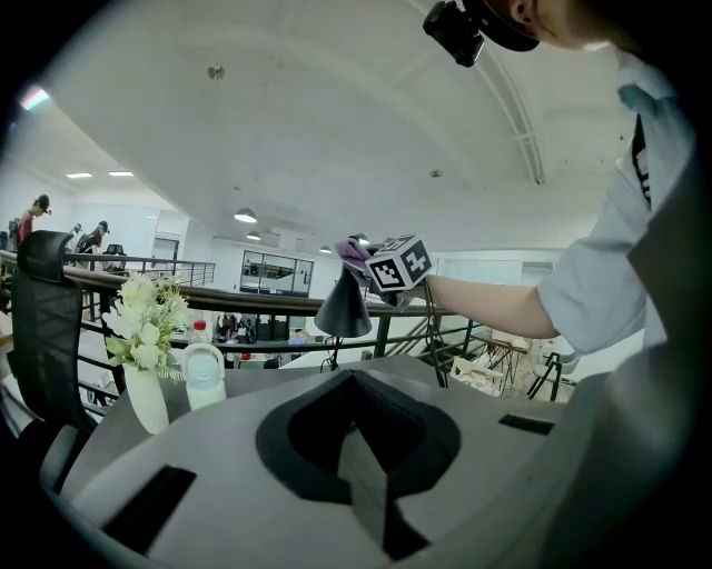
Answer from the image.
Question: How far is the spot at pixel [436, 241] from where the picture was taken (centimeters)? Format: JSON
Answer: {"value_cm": 394.1}

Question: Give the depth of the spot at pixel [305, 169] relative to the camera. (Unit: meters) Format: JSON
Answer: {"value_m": 3.228}

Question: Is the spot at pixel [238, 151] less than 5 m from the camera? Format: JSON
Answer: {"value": true}

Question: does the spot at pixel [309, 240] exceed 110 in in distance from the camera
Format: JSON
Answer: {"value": true}

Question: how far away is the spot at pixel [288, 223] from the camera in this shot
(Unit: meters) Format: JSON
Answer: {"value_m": 6.064}

